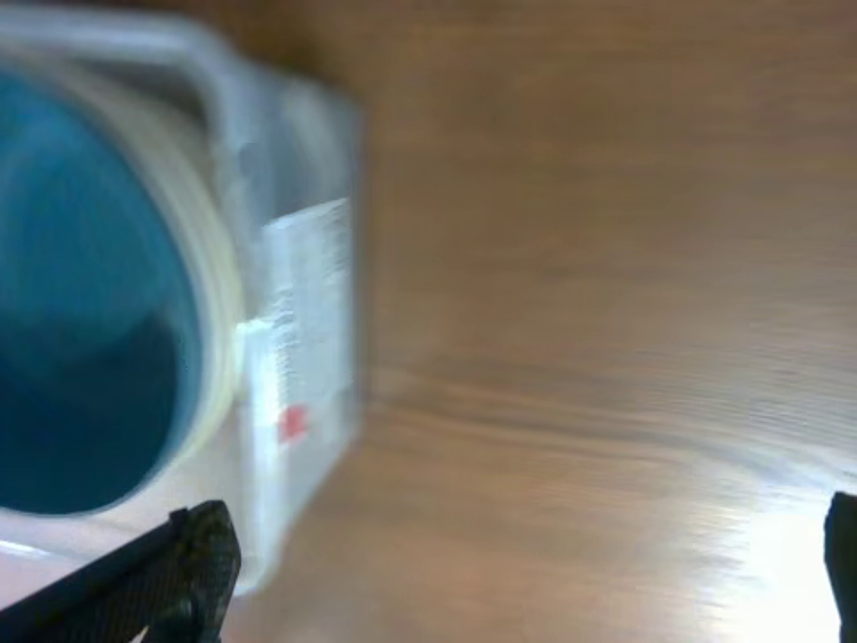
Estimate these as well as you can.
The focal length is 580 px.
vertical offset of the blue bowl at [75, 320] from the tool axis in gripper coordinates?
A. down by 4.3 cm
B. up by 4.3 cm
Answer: A. down by 4.3 cm
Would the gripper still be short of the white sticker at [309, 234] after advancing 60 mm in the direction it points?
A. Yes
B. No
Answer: A. Yes
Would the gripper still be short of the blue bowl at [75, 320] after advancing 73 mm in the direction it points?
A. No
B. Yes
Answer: B. Yes
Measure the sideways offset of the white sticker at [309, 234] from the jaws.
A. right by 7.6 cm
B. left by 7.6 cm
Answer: B. left by 7.6 cm
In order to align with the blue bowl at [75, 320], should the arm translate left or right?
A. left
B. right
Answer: A. left
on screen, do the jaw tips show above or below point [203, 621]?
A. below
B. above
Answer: B. above
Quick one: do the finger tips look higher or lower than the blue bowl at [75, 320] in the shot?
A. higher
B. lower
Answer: B. lower
